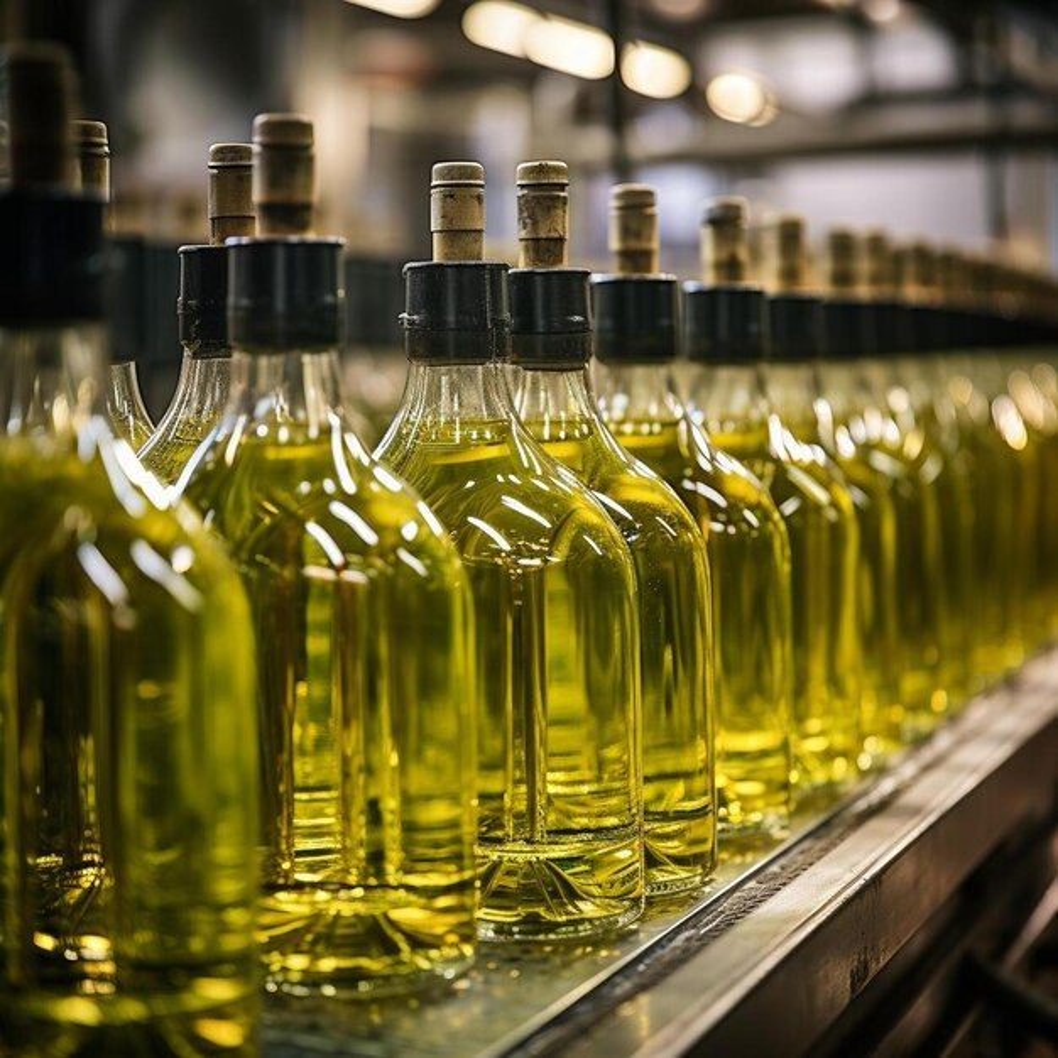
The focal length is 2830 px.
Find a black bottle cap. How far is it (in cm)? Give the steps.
Location: (284, 293)
Edges: (229, 294), (343, 291)
Apparent size = √((343 - 229)² + (294 - 291)²) = 114 px
Actual size ≈ 3.9 cm
Depth = focal length · actual size / apparent size = 2830 · 3.9 / 114 = 96.8 cm
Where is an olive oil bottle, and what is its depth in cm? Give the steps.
Location: (340, 629)
Edges: (259, 115), (394, 987)
Apparent size = √((394 - 259)² + (987 - 115)²) = 882 px
Actual size ≈ 30.5 cm
Depth = focal length · actual size / apparent size = 2830 · 30.5 / 882 = 97.9 cm
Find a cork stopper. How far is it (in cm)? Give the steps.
Location: (283, 173)
Edges: (281, 114), (286, 234)
Apparent size = √((286 - 281)² + (234 - 114)²) = 120 px
Actual size ≈ 4.0 cm
Depth = focal length · actual size / apparent size = 2830 · 4.0 / 120 = 94.3 cm
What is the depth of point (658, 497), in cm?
115.3
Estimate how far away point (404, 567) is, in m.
0.974
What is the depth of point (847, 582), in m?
1.440
